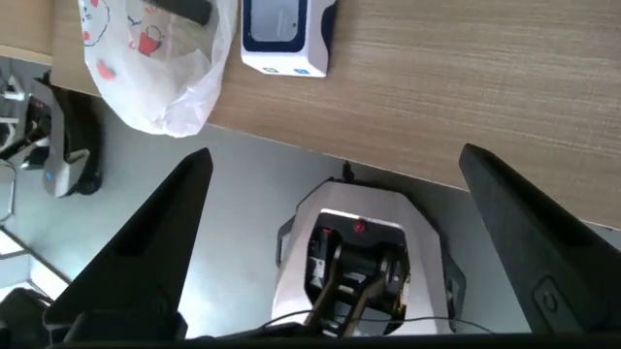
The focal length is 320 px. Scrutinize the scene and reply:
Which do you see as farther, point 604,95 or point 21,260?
point 21,260

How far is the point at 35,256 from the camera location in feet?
7.639

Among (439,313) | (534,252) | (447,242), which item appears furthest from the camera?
(447,242)

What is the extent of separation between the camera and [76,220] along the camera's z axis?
2061 mm

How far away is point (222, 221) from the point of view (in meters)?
1.465

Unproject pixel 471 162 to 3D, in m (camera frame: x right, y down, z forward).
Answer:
(0.060, -0.004, 0.117)

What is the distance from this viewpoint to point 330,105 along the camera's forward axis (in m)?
0.361

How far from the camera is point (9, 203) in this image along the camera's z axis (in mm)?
2490

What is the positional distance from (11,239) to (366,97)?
127.63 inches

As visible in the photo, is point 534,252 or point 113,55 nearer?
point 534,252

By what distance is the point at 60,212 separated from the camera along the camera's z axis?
2.151m

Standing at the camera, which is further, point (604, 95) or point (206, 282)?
point (206, 282)

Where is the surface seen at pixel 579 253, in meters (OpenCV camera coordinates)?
(0.062, 0.018, 0.072)

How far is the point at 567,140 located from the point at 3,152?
225.3 centimetres

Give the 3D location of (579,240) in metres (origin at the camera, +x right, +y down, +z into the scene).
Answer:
(0.065, 0.016, 0.076)

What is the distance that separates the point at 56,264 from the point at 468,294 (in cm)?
259.0

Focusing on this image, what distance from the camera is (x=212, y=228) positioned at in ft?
4.912

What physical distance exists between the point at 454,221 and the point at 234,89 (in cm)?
85.4

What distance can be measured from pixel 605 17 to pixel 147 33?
1.799 ft

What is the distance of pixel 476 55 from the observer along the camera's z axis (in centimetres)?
29.0

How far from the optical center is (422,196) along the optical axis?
1.045 meters

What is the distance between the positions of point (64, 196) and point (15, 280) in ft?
4.002

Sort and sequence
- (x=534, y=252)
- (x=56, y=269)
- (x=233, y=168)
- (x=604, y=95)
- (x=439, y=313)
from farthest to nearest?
(x=56, y=269) → (x=233, y=168) → (x=439, y=313) → (x=604, y=95) → (x=534, y=252)
